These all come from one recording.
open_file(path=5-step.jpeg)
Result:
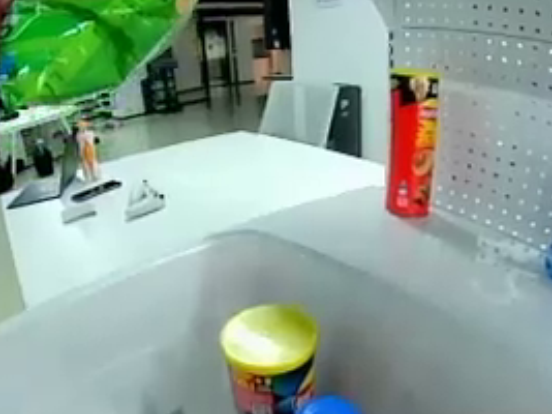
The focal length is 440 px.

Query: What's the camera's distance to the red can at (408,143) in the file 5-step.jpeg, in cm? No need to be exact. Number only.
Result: 58
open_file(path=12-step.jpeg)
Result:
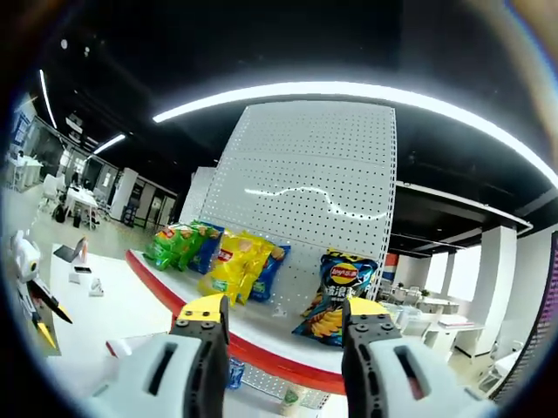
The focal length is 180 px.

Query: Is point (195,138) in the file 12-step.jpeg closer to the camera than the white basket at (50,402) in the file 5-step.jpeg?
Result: No.
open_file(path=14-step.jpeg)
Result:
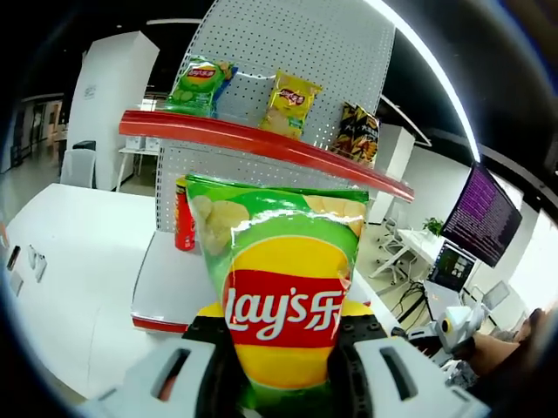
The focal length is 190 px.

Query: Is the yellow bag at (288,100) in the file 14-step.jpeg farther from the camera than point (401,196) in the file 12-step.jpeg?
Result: No.
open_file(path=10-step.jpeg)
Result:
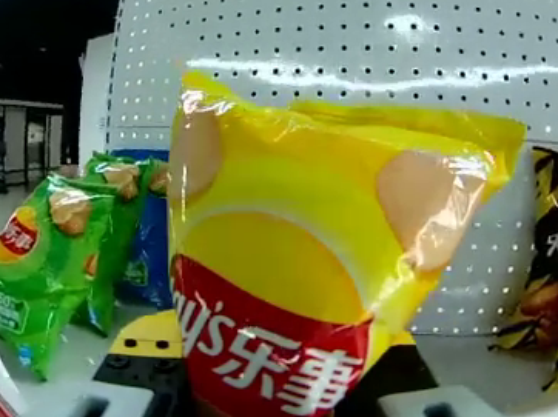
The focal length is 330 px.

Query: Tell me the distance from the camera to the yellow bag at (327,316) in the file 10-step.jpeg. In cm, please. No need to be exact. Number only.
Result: 6
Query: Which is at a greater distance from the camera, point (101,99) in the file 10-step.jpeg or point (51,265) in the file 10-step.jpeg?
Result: point (101,99) in the file 10-step.jpeg
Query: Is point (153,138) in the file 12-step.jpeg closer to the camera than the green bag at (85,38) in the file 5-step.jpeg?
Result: No.
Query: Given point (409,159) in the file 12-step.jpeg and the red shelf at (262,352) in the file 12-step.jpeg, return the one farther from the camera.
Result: point (409,159) in the file 12-step.jpeg
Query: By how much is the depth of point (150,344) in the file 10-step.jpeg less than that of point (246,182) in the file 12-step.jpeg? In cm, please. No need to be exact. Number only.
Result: 60
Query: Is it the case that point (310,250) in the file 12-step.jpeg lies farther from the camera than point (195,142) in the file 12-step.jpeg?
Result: No.
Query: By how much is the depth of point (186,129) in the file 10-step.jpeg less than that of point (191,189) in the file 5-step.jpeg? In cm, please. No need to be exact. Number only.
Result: 121
